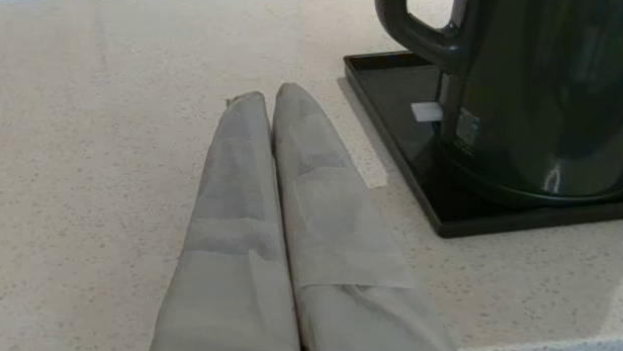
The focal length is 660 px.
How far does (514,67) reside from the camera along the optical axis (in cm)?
42.1

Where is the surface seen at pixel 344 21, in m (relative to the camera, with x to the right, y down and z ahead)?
(0.036, -0.173, 0.747)

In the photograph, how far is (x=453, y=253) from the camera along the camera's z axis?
0.44 m

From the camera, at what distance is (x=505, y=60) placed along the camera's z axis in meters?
0.42

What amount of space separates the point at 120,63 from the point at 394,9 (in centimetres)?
33.3

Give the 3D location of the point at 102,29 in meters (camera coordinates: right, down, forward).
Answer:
(-0.235, -0.166, 0.717)

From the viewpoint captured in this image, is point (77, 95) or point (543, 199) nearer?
point (543, 199)

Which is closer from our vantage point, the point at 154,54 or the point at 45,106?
the point at 45,106

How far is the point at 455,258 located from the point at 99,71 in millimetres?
390

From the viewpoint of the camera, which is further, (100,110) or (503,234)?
(100,110)

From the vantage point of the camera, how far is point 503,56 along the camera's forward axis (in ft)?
1.38

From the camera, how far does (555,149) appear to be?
43.9 cm

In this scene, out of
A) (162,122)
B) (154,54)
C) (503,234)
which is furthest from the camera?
(154,54)

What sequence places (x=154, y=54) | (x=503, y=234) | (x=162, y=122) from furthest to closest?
(x=154, y=54) → (x=162, y=122) → (x=503, y=234)

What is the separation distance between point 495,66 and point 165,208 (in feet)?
0.78

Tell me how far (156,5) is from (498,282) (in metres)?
0.54

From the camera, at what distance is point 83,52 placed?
666 mm

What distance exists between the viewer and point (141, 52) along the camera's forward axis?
669 mm

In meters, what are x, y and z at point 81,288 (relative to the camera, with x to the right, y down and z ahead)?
(-0.141, 0.070, 0.392)

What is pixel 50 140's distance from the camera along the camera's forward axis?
527 mm

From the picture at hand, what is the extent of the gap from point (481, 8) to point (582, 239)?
16.5 centimetres

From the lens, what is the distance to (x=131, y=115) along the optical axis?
1.847 feet

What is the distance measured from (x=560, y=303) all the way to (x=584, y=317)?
1.3cm
